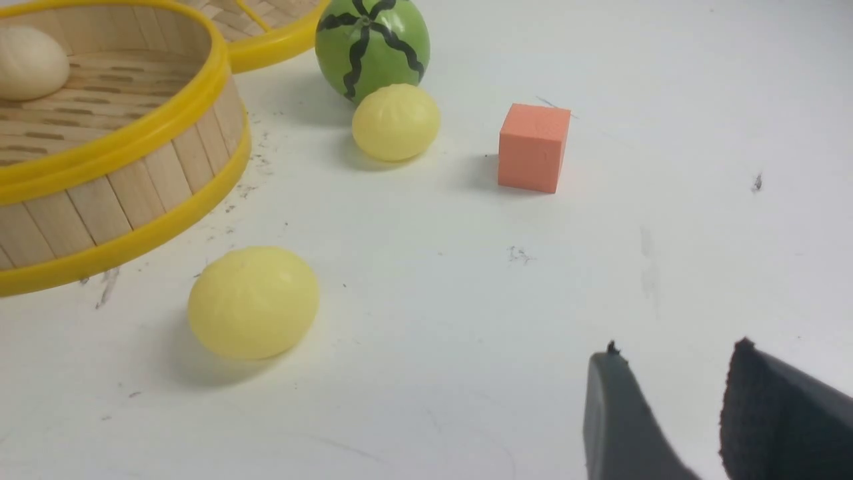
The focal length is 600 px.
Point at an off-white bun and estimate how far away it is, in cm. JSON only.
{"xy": [34, 61], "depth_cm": 37.7}
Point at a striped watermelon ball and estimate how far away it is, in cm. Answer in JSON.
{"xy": [371, 49], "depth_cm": 36.7}
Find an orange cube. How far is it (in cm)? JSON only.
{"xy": [534, 131], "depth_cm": 32.4}
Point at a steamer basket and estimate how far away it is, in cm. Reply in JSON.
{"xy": [125, 147], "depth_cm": 28.7}
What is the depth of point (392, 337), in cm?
27.4
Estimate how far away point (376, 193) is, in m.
0.350
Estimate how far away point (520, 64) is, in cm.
45.5
